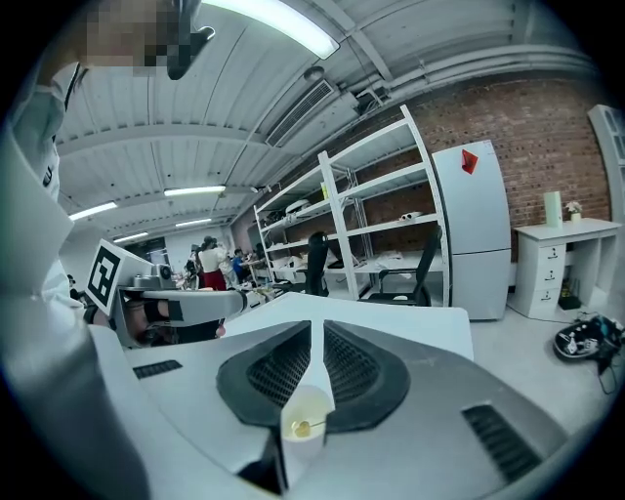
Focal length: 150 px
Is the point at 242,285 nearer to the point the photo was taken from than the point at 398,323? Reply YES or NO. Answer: NO
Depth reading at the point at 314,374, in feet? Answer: 0.9 feet
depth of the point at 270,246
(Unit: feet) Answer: 10.5 feet
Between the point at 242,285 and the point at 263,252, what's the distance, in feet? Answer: 5.0 feet
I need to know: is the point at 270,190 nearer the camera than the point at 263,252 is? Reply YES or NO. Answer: YES
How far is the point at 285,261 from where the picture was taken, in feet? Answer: 9.8 feet
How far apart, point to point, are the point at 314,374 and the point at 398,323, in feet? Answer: 0.9 feet
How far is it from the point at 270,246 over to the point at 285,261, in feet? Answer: 1.7 feet
